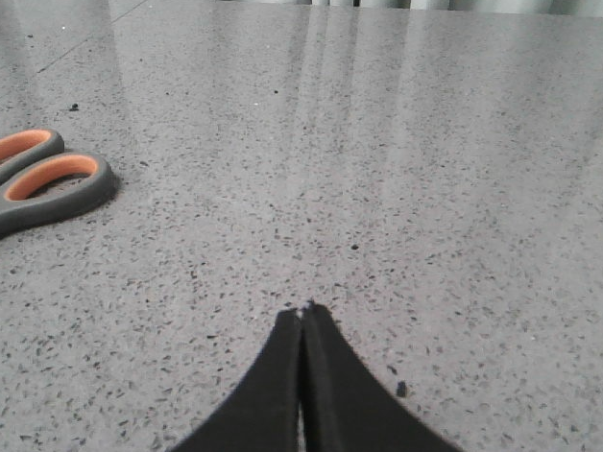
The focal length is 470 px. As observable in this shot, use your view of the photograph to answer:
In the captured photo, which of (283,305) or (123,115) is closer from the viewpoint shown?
(283,305)

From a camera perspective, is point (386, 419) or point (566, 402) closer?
point (386, 419)

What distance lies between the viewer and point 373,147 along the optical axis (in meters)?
0.277

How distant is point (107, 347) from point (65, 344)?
0.047 feet

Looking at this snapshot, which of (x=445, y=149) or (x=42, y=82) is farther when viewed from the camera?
(x=42, y=82)

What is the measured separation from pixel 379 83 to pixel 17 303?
27.7cm

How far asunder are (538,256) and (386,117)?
0.469 ft

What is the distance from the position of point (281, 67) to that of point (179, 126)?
12.3 centimetres

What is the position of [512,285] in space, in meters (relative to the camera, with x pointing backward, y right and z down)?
(-0.189, 0.084, 0.024)

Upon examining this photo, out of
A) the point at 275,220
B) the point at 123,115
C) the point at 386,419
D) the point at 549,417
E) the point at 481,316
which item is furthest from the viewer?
the point at 123,115

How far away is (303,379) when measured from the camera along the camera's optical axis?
89 millimetres

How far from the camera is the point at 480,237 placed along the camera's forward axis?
8.38 inches

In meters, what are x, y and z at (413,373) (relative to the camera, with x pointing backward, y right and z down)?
(-0.157, 0.037, 0.049)

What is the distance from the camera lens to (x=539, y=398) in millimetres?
150

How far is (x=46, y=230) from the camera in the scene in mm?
212

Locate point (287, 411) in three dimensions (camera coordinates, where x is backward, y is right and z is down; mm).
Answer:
(-72, -2, 28)

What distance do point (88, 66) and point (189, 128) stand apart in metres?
0.141

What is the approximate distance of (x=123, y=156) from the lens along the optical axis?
0.264m

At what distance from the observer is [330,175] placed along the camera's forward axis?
0.251 metres

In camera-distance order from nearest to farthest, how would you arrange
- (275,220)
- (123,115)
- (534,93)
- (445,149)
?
(275,220) → (445,149) → (123,115) → (534,93)

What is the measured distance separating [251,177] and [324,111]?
92mm

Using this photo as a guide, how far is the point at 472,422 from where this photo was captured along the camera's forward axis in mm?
144

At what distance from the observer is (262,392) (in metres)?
0.078
